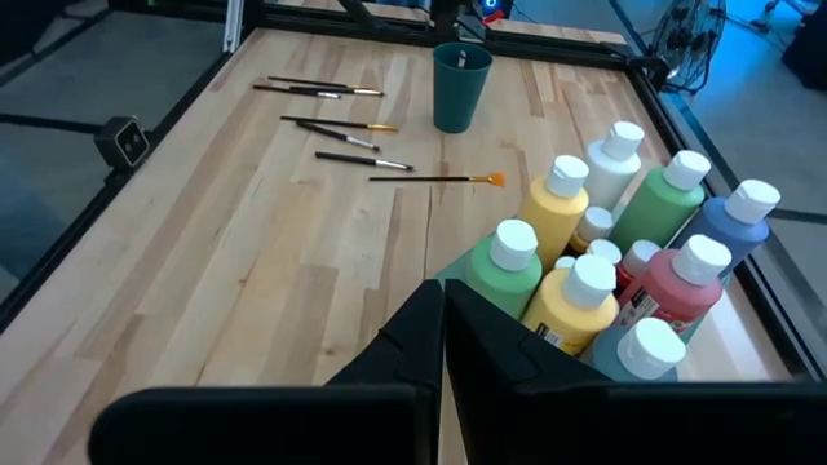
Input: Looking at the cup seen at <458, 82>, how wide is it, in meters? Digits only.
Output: 0.068
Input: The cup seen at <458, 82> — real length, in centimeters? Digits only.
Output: 12.1
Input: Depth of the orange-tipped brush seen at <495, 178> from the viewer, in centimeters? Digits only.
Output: 55.7
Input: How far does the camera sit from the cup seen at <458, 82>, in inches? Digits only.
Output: 22.3
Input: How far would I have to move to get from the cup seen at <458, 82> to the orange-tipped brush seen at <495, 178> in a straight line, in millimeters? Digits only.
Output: 141
